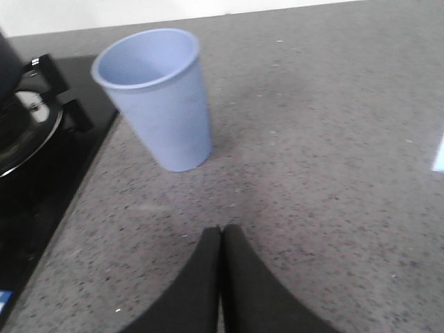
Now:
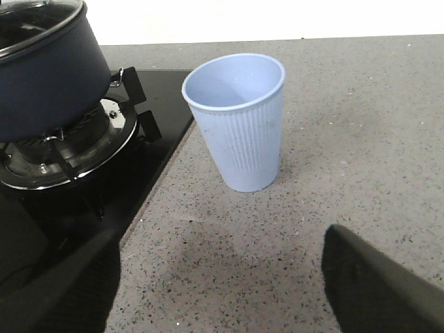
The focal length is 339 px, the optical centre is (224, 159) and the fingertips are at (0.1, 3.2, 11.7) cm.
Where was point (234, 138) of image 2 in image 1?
[156, 117]
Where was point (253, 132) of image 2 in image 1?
[175, 108]
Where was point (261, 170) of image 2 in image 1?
[192, 147]
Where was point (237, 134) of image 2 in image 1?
[159, 112]
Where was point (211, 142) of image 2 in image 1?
[135, 123]
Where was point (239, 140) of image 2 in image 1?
[162, 118]
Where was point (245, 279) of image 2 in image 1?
[184, 256]
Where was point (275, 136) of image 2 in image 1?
[200, 111]
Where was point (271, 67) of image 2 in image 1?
[184, 40]
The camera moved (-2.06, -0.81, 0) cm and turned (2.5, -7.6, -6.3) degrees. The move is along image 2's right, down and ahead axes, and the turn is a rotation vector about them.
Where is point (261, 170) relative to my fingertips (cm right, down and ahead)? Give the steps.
Same point in image 1: (192, 147)
Lens distortion: small
With the camera's turn undone = (192, 147) rotated by (-2.5, 7.6, 6.3) degrees = (238, 161)
Parallax in x = 238 - 261 = -23 px
Pixels from centre = 238 - 224 = 14 px
Depth = (focal length · move right - pixels from centre · move ahead) / parallax = (339 · (-2.06) - 14 · 0) / (-23) = (-698.34 - 0) / (-23) = -698.34 / (-23) = 30.4 cm
Right of the camera = (x - centre x) · depth / focal length = (261 - 224) · 30.4 / 339 = 3.3 cm
Down from the camera = (y - centre y) · depth / focal length = (170 - 159) · 30.4 / 339 = 1.0 cm
From the fingertips = (right, down, depth) - fingertips = (3.3, 1.0, 30.4) - (0.1, 3.2, 11.7) = (3.2, -2.2, 18.7) cm
Is that point where the fingertips would close? no
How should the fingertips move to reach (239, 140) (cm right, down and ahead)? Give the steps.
Same point in image 1: (162, 118)
Lens distortion: small
With the camera's turn undone = (162, 118) rotated by (-2.5, 7.6, 6.3) degrees = (212, 129)
Parallax in x = 212 - 239 = -27 px
Pixels from centre = 212 - 224 = -12 px
Depth = (focal length · move right - pixels from centre · move ahead) / parallax = (339 · (-2.06) - (-12) · 0) / (-27) = (-698.34 - 0) / (-27) = -698.34 / (-27) = 25.9 cm
Right of the camera = (x - centre x) · depth / focal length = (239 - 224) · 25.9 / 339 = 1.1 cm
Down from the camera = (y - centre y) · depth / focal length = (140 - 159) · 25.9 / 339 = -1.5 cm
From the fingertips = (right, down, depth) - fingertips = (1.1, -1.5, 25.9) - (0.1, 3.2, 11.7) = (1.0, -4.7, 14.2) cm
Is that point where the fingertips would close? no
